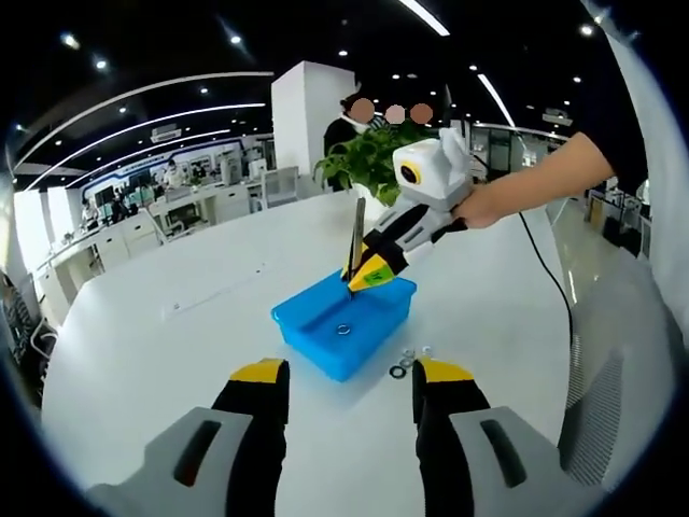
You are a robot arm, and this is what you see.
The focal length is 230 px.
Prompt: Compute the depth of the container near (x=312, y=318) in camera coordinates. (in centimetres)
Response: 32.4

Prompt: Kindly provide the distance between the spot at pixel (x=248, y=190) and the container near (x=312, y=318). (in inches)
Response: 101.8

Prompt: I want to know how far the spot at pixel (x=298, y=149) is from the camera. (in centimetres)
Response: 304.9

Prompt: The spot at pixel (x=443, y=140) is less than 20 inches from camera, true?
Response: Yes.

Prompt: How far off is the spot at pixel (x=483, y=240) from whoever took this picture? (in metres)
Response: 0.565

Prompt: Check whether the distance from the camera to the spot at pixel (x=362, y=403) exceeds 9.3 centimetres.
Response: Yes.

